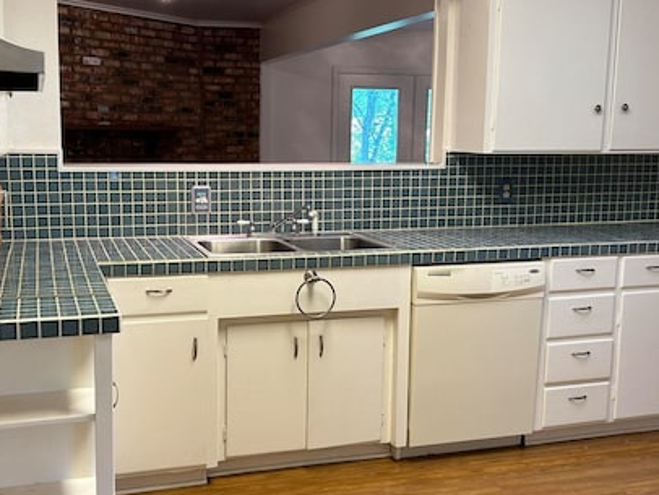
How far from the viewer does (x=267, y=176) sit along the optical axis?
11.6 ft

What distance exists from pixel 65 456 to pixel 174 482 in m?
0.94

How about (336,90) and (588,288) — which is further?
(336,90)

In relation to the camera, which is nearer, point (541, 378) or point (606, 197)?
point (541, 378)

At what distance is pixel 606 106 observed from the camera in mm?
3701

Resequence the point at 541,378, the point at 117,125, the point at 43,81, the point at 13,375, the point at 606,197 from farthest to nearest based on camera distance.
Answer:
the point at 117,125
the point at 606,197
the point at 541,378
the point at 43,81
the point at 13,375

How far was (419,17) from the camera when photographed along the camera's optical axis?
4.12 metres

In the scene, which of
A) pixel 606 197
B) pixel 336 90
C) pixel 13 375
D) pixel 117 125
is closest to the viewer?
pixel 13 375

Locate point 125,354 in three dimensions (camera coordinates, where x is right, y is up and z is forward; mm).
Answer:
(-731, -384, 2780)

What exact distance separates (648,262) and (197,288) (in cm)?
204

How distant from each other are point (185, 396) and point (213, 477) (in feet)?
1.37

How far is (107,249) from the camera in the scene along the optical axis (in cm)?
301

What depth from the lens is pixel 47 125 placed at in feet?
10.3

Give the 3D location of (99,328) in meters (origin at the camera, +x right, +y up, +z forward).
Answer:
(-0.58, -0.20, 1.95)

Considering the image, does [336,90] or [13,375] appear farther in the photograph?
[336,90]

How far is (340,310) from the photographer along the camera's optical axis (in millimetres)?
3101

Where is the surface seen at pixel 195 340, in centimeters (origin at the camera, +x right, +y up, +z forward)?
(-49, -34, 286)

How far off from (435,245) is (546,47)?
104 centimetres

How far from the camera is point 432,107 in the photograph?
3.91 meters

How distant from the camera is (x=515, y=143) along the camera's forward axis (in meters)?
3.57

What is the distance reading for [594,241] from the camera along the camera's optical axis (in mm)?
3545

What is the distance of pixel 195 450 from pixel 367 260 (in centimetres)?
98

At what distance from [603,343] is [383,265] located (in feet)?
3.73
